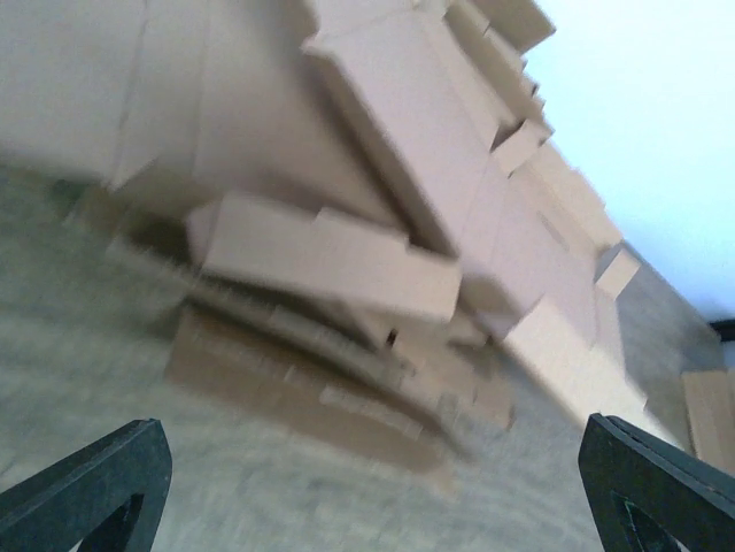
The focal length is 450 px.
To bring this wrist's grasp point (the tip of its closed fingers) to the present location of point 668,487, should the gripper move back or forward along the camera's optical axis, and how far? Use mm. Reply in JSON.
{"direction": "back", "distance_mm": 28}

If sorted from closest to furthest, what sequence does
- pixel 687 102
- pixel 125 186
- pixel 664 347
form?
pixel 125 186 → pixel 687 102 → pixel 664 347

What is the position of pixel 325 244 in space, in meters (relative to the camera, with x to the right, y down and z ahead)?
(-0.020, -0.015, 0.189)

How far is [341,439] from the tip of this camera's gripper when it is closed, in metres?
0.133

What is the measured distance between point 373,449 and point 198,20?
0.240 m

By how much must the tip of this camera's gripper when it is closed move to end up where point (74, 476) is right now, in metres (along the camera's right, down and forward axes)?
(-0.046, -0.005, -0.028)

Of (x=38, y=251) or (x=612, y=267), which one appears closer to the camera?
(x=38, y=251)

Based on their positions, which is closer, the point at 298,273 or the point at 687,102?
the point at 298,273

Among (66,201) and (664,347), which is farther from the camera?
(664,347)

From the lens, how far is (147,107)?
187 mm

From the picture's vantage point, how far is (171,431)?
20.7 cm

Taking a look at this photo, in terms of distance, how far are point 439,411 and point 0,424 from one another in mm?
240

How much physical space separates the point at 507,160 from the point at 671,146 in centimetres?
25.1

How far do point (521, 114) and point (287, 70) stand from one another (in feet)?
0.817

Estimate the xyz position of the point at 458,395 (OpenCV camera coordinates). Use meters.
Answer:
(0.057, 0.076, 0.296)

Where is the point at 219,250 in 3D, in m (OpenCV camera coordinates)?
(-0.056, -0.011, 0.165)

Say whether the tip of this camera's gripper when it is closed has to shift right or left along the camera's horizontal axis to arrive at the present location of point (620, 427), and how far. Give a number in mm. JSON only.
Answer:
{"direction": "right", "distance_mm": 46}

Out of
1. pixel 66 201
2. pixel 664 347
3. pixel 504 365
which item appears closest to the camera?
pixel 66 201

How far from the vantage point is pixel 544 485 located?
362 millimetres

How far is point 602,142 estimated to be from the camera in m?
0.524

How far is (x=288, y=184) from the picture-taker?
0.719 feet

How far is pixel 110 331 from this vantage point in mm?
203

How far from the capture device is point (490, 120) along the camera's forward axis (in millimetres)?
407

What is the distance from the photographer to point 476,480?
0.316 m

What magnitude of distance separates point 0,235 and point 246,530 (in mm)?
171

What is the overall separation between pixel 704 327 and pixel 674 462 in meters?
0.822

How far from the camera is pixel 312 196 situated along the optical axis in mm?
226
